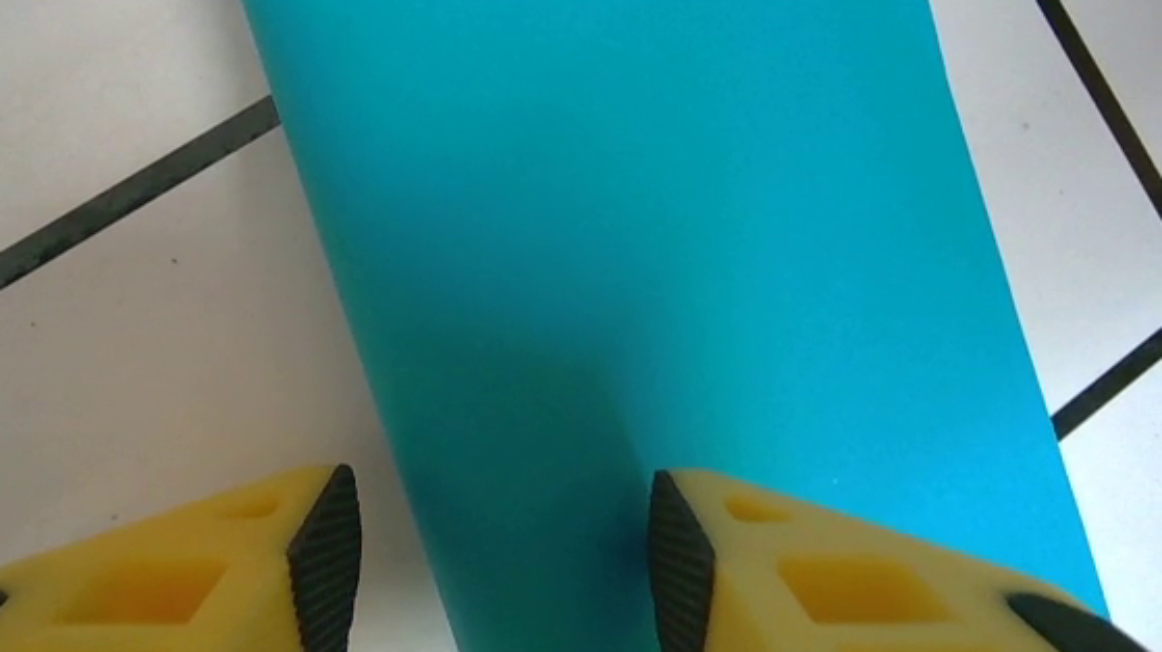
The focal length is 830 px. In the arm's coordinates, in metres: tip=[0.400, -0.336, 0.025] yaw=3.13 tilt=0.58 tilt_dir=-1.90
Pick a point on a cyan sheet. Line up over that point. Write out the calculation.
Cyan sheet: at (595, 34)
Spot straight below the gripper: (495, 491)
Gap right in the picture ~ 0.013 m
Gap up in the picture ~ 0.058 m
Picture right, in the arm's axes = (cos(yaw), sin(yaw)) = (cos(3.13), sin(3.13)) = (-1.000, 0.012)
Picture up, in the arm's axes = (-sin(yaw), cos(yaw)) = (-0.012, -1.000)
Move = gap right * picture right + gap up * picture up = 0.013 * (-1.000, 0.012) + 0.058 * (-0.012, -1.000) = (-0.014, -0.058) m
New position = tip + move = (0.400, -0.336) + (-0.014, -0.058) = (0.386, -0.394) m
Length of the move = sqrt((-0.014)**2 + (-0.058)**2) = 0.060 m
Lined up to begin with (within 0.02 m)? 0.060 >= 0.02, so no
